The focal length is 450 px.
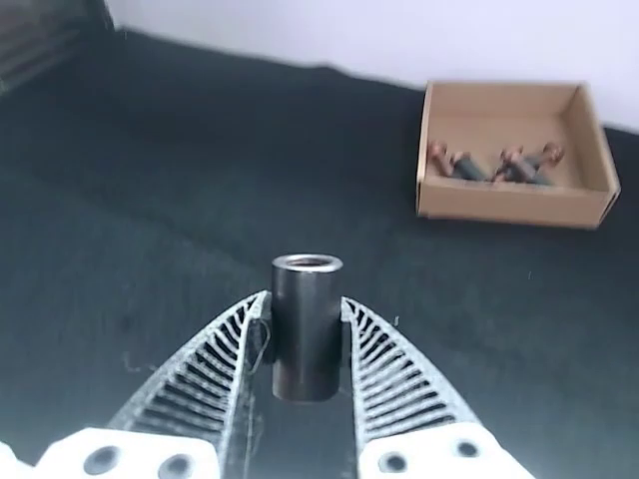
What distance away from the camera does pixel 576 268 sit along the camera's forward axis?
1.155 feet

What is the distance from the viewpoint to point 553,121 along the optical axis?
1.483ft

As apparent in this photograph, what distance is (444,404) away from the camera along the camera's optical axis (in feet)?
0.291

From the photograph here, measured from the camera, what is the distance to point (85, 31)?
27.15 inches

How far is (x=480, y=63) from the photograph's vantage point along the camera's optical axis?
0.470 meters

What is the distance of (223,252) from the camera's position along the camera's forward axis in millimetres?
394

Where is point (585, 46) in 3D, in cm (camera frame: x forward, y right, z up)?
(41.4, 23.5, 17.8)

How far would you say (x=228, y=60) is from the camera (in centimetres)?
60.5

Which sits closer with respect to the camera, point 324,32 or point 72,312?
point 72,312

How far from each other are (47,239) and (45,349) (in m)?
0.122

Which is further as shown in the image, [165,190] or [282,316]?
[165,190]

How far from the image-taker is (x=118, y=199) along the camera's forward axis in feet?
1.472

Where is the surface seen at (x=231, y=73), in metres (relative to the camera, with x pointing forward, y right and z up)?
(0.583, -0.128, 0.215)

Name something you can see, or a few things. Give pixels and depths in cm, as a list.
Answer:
- sleeve (307,344): 12.0 cm

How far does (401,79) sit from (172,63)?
314mm

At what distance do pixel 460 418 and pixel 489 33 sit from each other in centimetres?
45.2

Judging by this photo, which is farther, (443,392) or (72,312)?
(72,312)

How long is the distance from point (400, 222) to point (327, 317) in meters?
0.288
